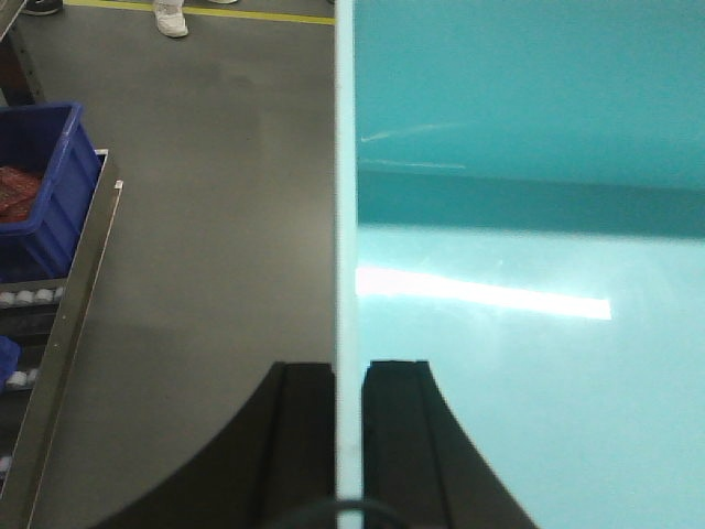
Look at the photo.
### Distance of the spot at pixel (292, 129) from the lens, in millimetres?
Roughly 1953 mm.

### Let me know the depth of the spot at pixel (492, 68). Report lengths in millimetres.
Roughly 218 mm.

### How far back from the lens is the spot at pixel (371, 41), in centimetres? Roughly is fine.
Roughly 22 cm.

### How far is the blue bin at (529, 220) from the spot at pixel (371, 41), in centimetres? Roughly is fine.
Roughly 10 cm.

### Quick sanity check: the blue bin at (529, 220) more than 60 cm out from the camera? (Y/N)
N.

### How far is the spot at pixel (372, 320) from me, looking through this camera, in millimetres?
Roughly 215 mm.

